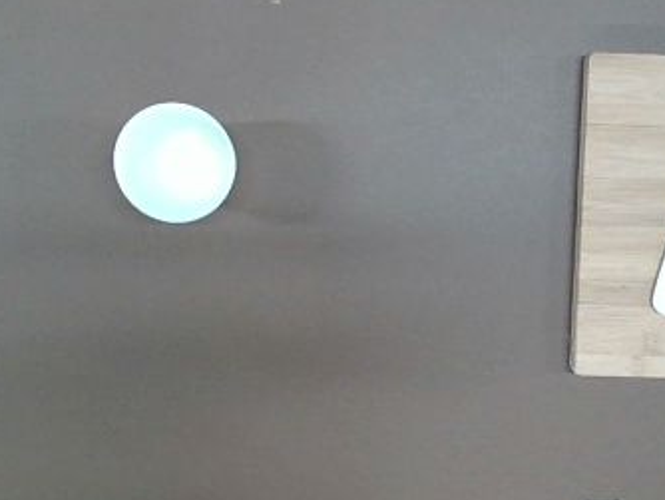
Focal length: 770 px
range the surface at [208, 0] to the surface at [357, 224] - 0.197 m.
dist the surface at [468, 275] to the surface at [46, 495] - 0.366 m.
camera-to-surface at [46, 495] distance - 0.619 m.
